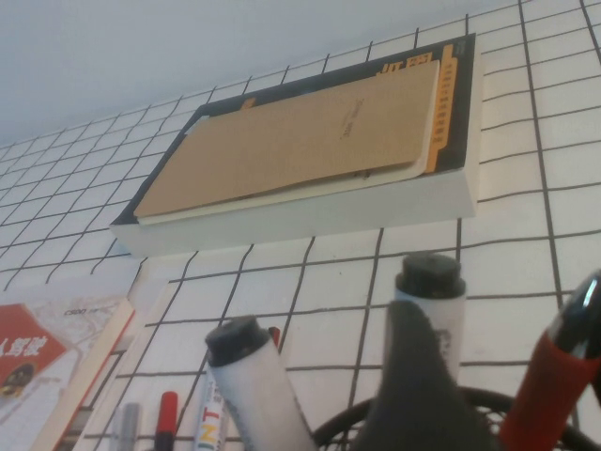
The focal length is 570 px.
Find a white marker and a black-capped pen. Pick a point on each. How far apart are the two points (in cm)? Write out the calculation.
White marker: at (249, 377), depth ≈ 12.4 cm
Black-capped pen: at (431, 287), depth ≈ 12.3 cm
Difference in the image plane ≈ 4.4 cm
Depth difference = 12.4 - 12.3 = 0.1 cm
Total distance = √(difference in the image plane² + depth difference²) = √(4.4² + 0.1²) = 4.4 cm
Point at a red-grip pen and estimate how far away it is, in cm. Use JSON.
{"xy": [554, 377], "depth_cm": 11.1}
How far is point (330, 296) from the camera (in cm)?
33.2
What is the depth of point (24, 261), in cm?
52.6
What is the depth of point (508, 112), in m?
0.403
